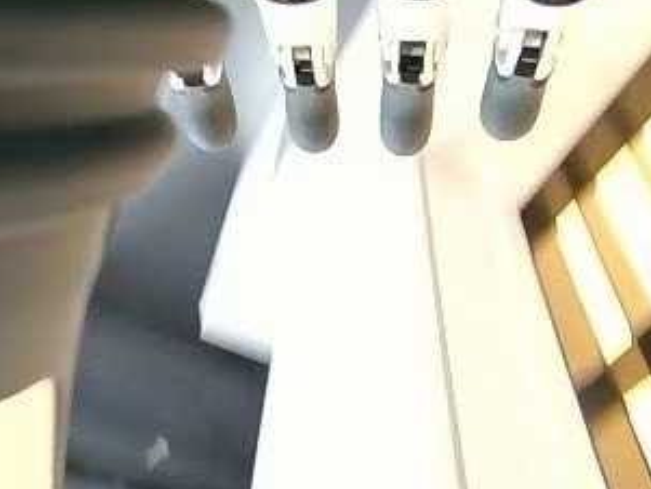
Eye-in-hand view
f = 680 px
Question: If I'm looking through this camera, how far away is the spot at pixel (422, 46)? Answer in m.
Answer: 0.170 m.

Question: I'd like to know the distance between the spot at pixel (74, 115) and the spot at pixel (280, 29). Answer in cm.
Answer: 11.1 cm.

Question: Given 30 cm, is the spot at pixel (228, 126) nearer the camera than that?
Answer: Yes.

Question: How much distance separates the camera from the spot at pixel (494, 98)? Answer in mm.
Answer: 176 mm.

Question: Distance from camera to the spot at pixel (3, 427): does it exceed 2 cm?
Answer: Yes.

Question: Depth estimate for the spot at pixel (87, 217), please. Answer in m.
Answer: 0.056 m.

